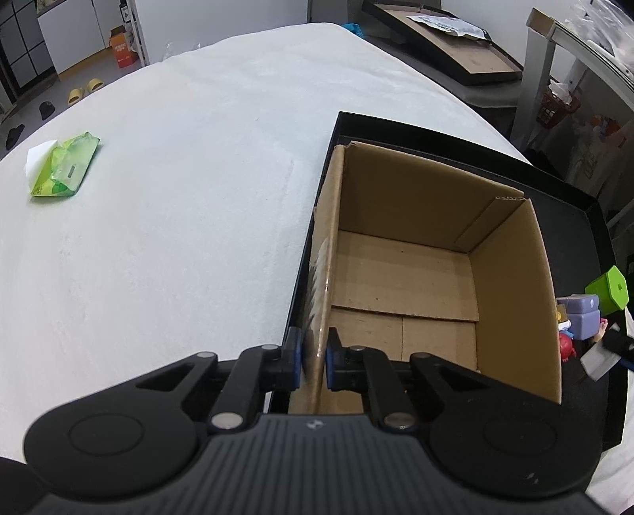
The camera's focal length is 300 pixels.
Which one is more distant from the lens: the point at column 268, row 364 or the point at column 239, row 117?
1. the point at column 239, row 117 2. the point at column 268, row 364
1
Estimate depth: the point at column 362, row 359.
1. 167 mm 2. 283 mm 3. 98 mm
3
How distant is the point at column 316, row 42 from the point at column 484, row 221?
1. 489 mm 2. 852 mm 3. 2580 mm 4. 1482 mm
1
Calculate the distance from the point at column 362, row 359 to the point at column 345, row 376.
9 mm.
